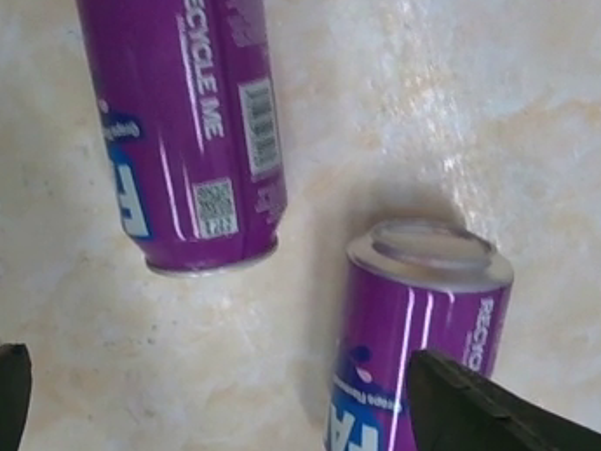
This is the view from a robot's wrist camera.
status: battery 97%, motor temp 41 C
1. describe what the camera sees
Two purple grape-flavored drink cans lie on a beige, marbled surface, with dark gripper fingers showing at the lower edges.
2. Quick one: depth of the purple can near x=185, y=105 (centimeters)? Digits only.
22.3
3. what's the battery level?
The battery is at 97%.
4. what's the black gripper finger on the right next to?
the lower right purple can
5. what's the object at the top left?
a purple soda can
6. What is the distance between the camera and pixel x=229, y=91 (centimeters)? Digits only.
22.7
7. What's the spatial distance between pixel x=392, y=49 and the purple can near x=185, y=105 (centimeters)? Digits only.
10.3
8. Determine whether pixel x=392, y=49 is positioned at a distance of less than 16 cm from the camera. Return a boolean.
false
